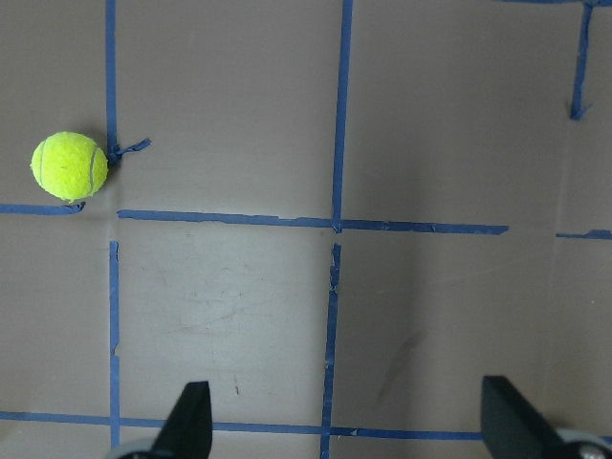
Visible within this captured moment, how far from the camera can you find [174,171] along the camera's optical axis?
1.536ft

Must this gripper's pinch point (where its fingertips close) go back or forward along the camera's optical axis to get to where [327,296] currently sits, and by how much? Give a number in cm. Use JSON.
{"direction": "forward", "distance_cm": 32.6}

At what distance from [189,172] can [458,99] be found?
291 millimetres

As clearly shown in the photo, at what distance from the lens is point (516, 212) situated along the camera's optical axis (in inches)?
18.67

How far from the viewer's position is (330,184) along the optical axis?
47.0 cm

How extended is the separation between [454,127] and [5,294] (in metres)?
0.52

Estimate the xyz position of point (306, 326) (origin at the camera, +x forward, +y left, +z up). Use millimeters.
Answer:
(490, 4, -109)

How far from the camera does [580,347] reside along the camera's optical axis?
19.44 inches

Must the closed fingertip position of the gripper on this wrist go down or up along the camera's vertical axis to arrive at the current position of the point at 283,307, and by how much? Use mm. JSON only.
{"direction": "down", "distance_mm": 28}

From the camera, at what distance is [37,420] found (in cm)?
50.5

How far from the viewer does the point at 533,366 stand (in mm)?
497

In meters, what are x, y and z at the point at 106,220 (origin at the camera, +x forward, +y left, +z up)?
(0.475, 0.219, 0.009)

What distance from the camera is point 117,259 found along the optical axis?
1.575 feet

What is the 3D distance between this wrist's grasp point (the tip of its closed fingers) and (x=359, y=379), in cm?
35.8

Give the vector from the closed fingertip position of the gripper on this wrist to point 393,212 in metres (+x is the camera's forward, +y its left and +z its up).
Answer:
(0.314, -0.077, 0.076)

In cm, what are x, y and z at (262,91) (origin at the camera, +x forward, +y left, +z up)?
(45.7, 4.9, 14.2)

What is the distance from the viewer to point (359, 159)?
0.47 meters

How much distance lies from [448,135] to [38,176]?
0.40 meters

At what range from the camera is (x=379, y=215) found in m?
0.47

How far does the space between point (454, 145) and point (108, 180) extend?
0.37 m

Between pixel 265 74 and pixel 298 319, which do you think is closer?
pixel 265 74

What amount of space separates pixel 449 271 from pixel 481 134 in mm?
149

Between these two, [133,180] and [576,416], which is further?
[576,416]

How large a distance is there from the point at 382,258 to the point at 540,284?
0.18m
